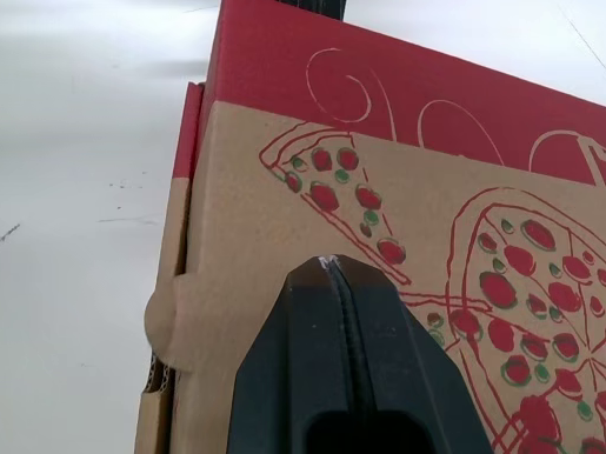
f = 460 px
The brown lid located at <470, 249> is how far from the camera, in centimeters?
~12 centimeters
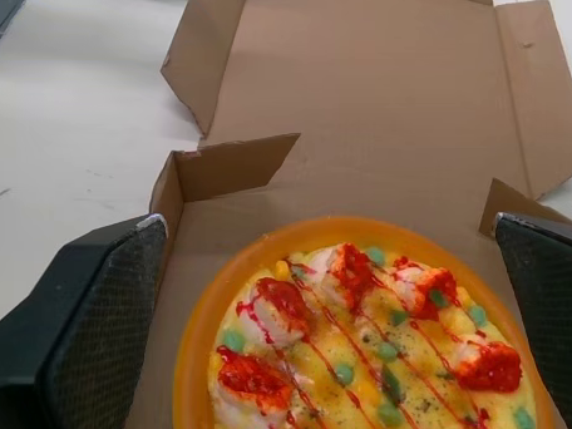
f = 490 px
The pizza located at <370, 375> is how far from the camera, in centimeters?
~22 centimeters
